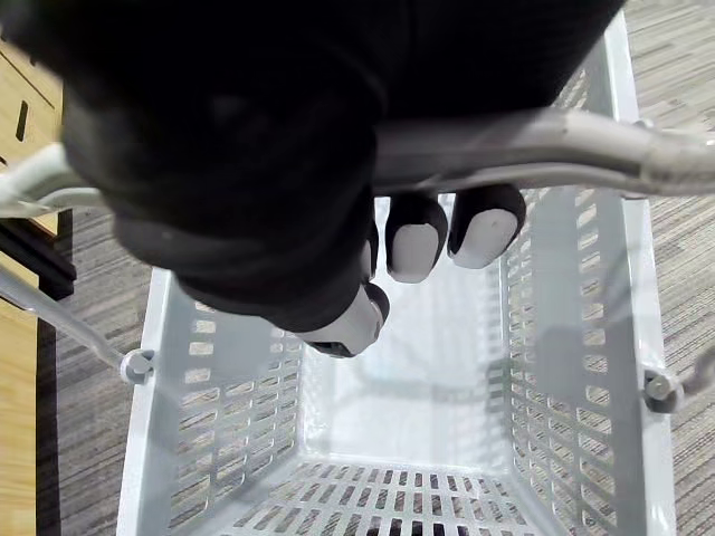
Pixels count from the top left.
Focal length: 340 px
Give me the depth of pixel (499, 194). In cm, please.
8.2
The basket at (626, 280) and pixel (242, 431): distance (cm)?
27.1
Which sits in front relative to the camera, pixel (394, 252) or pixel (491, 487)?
pixel (394, 252)
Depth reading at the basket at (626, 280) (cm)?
16.1
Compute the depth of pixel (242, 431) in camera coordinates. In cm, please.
27.0
